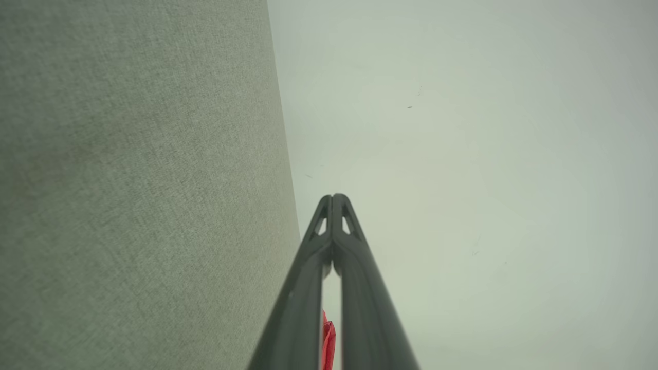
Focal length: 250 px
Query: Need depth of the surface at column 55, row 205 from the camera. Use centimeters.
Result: 11.0 cm
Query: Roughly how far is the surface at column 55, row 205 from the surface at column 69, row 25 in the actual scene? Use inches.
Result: 3.4 in
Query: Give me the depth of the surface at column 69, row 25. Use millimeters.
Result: 108 mm
